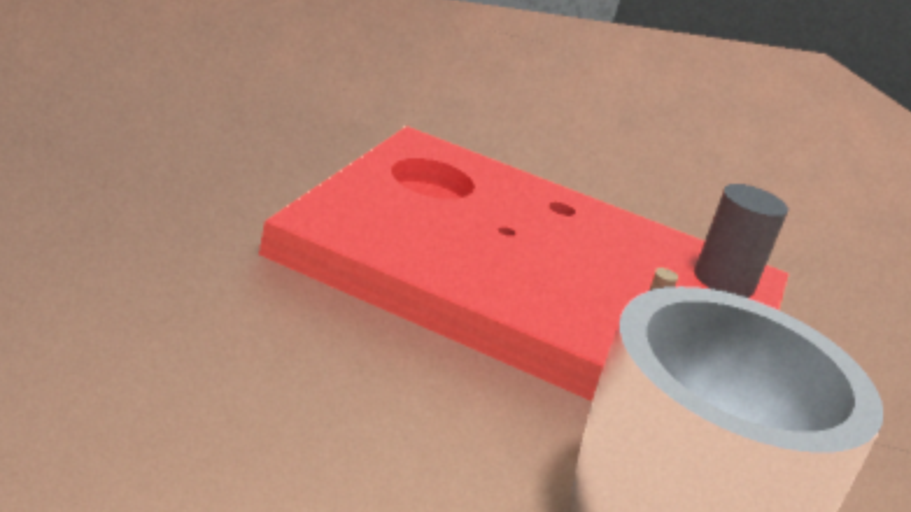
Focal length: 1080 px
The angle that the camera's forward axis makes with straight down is 61°.
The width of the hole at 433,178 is 2.4 cm.
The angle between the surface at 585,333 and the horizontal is 0°.
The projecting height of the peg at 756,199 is 2.5 cm.
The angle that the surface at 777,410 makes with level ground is 88°.
